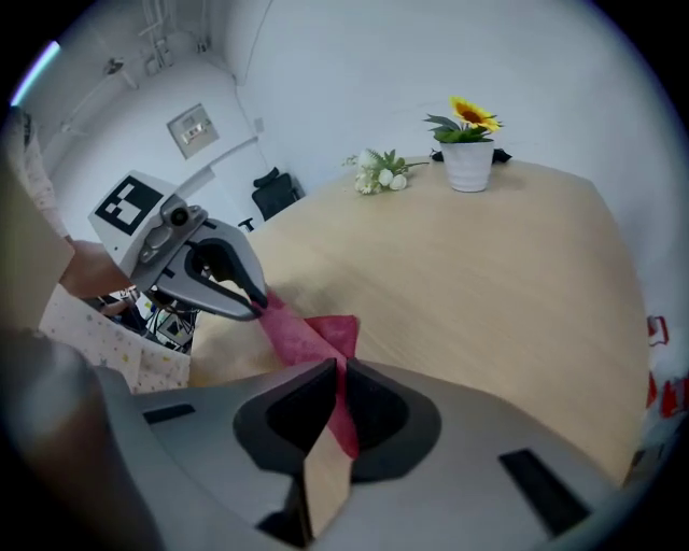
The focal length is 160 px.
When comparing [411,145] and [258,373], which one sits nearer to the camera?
[258,373]

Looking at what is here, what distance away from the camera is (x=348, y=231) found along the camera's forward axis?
0.986 feet

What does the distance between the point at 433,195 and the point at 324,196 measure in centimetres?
40.1

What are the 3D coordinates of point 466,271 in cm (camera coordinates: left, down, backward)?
(-13.2, -0.8, -15.1)

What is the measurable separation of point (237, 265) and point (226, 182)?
7.345 ft

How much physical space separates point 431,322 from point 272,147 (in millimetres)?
2320

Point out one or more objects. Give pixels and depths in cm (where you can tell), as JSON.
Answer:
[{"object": "yellow flower", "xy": [470, 112]}, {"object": "small white bouquet", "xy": [377, 170], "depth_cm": 36.3}, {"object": "towel", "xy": [304, 334], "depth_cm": 15.3}]

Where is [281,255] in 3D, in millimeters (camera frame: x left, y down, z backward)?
(134, -51, -339)

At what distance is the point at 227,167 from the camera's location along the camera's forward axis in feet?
4.839

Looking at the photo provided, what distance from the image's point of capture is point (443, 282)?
15.4 centimetres

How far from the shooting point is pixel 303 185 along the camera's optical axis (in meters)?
1.683

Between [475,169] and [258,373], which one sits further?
[475,169]

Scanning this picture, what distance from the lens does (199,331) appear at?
0.850ft

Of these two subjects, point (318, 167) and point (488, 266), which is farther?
point (318, 167)

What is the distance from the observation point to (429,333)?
127 mm

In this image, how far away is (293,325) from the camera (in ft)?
0.517

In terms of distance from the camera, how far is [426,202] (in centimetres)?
27.8

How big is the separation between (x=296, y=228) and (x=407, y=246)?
12.48 inches
